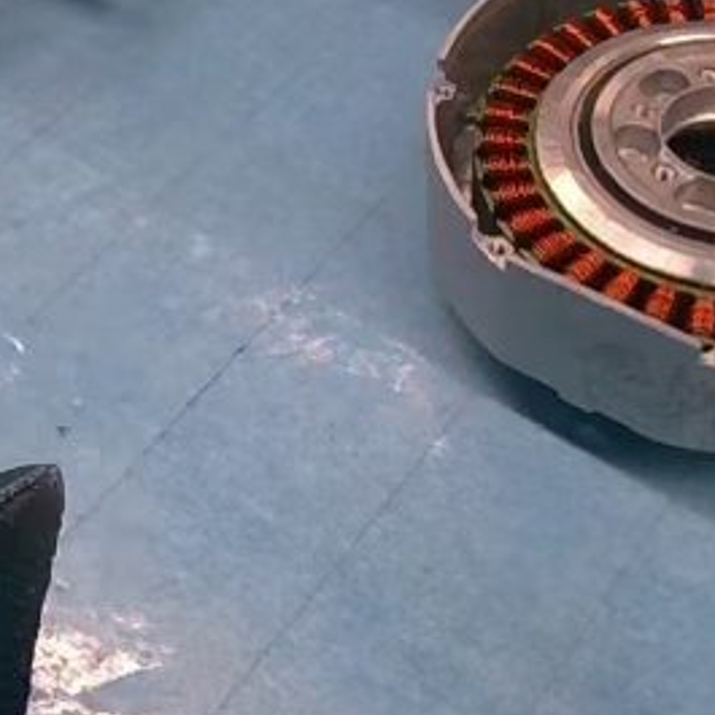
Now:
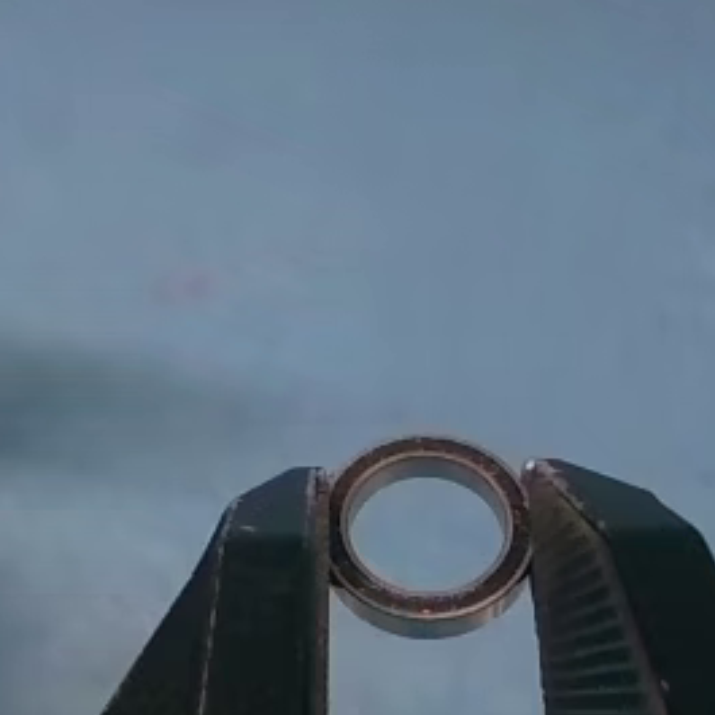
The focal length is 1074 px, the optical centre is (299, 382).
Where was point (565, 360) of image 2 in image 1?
out of view
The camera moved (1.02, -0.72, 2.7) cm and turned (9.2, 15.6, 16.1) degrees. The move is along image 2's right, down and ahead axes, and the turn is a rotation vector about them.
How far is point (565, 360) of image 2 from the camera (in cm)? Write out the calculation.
Match in image 1: out of view, so can't triangulate
Depth by eye ~ 19.3 cm
